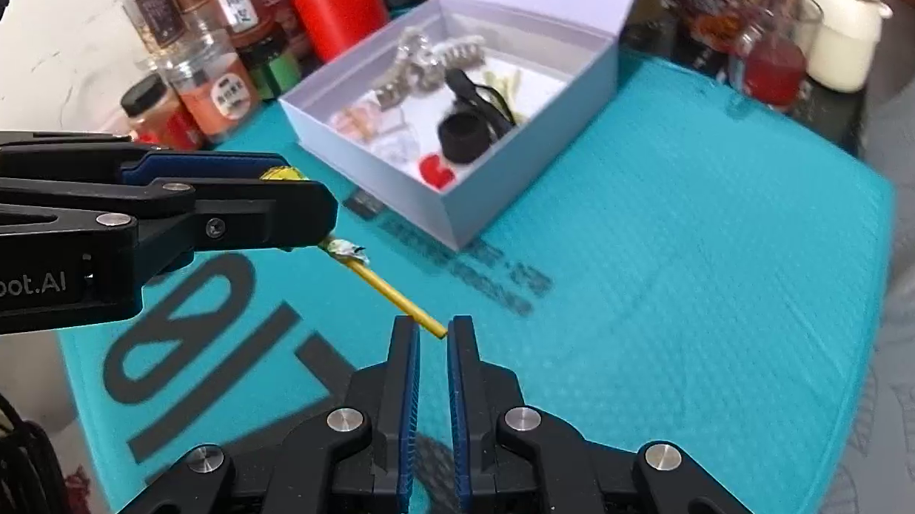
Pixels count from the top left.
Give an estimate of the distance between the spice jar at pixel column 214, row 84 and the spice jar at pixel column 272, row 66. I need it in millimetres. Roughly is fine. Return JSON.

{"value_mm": 84}

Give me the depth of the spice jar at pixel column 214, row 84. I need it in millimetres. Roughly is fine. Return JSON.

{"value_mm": 450}

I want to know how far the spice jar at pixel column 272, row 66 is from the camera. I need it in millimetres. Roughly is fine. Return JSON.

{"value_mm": 509}

